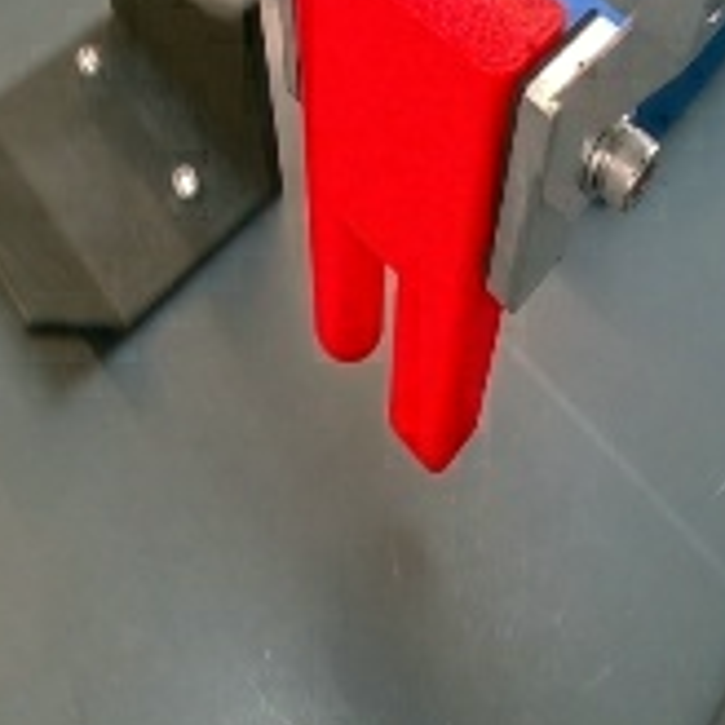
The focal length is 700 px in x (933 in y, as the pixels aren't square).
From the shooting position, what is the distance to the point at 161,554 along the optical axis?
0.757 feet

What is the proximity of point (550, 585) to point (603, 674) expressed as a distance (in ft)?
0.080

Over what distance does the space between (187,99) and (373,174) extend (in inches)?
7.54

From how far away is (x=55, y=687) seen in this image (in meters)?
0.215

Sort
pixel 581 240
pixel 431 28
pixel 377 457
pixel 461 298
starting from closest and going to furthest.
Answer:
pixel 431 28 → pixel 461 298 → pixel 377 457 → pixel 581 240

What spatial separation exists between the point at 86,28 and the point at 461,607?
26.8cm

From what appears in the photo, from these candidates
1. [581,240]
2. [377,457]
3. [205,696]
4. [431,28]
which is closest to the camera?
[431,28]

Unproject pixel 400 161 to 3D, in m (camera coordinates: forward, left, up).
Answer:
(0.127, -0.007, 0.028)

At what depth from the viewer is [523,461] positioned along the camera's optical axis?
241mm

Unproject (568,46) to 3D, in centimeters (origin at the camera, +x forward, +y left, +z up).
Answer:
(10.2, -3.1, 3.6)

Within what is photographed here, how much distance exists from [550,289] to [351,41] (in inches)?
6.56

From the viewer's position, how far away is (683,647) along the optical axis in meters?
0.217

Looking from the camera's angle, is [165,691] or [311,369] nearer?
[165,691]

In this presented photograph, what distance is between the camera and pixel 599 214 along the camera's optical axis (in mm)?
282

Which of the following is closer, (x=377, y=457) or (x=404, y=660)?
(x=404, y=660)

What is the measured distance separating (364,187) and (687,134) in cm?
21.9

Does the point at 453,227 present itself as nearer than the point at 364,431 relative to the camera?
Yes

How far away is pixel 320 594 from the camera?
0.739 ft

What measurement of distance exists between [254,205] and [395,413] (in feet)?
0.397

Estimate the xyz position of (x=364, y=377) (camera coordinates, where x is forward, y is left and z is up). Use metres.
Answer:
(0.255, -0.001, -0.004)

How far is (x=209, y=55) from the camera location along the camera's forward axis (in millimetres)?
260

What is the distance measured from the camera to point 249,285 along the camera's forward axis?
10.66 inches

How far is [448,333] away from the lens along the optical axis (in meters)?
0.144
